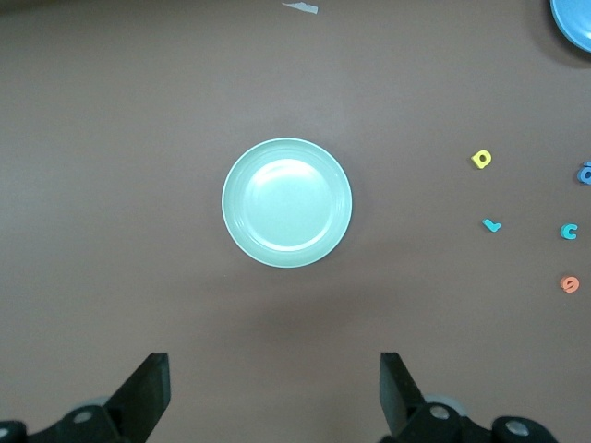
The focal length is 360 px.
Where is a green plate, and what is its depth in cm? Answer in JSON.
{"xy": [286, 196], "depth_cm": 55.7}
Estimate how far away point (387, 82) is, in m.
0.548
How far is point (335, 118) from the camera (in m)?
0.554
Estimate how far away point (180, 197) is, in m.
0.569
